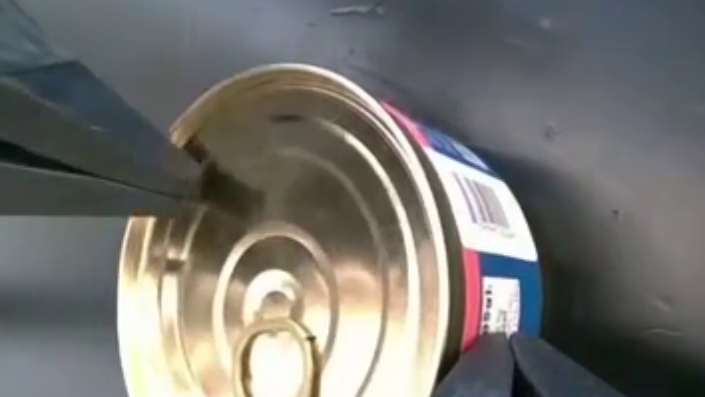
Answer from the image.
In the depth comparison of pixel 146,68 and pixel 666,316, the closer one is pixel 666,316.
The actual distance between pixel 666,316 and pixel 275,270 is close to 7 centimeters.
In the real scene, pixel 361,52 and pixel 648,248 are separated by 9 centimeters, point to point.
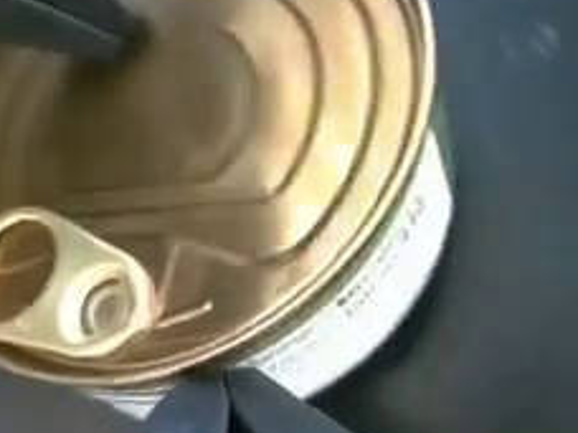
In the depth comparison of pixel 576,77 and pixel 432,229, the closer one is pixel 432,229.
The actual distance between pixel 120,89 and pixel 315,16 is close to 3 centimeters.
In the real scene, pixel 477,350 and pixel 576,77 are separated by 5 centimeters, point to point.
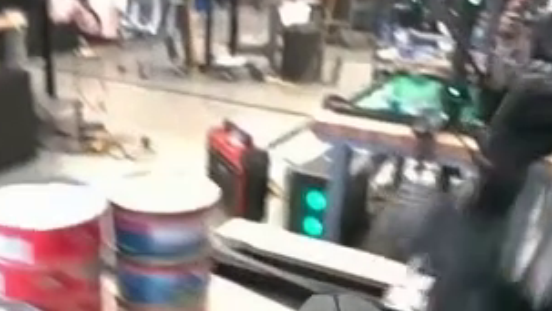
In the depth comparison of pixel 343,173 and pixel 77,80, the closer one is pixel 343,173.
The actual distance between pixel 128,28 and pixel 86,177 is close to 236 centimeters.
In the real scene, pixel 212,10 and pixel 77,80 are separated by 130 centimeters, point to point.
